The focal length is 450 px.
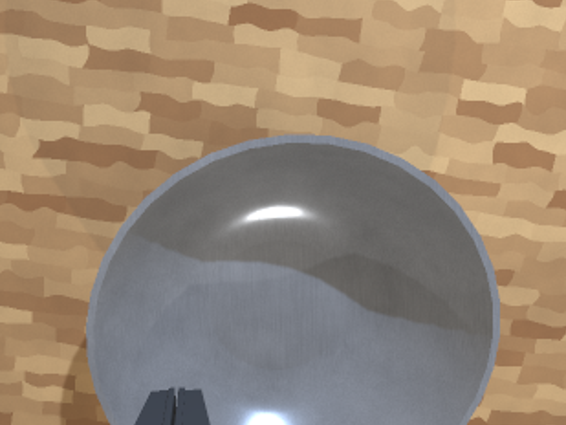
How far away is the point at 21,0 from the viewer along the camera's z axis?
0.651 ft

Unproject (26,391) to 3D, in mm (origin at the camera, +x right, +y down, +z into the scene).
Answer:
(-139, 97, 224)

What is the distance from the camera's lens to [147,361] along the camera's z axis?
8.09 inches

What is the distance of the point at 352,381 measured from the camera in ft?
0.776

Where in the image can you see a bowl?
(301, 319)

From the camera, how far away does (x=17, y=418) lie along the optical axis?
0.225m

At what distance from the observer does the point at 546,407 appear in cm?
26.8

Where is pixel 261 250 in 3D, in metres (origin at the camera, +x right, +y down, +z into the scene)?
(-0.011, 0.019, 0.227)

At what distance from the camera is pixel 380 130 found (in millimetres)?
231

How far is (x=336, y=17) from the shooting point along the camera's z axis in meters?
0.220

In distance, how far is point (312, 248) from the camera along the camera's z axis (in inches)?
9.07
